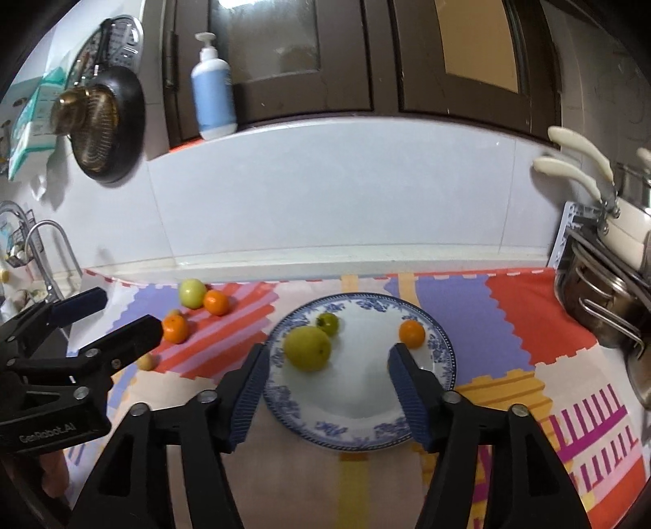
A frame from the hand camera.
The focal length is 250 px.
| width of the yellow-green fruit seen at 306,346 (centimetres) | 5 |
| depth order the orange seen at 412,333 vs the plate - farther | orange |
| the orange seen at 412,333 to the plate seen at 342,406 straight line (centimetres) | 11 |
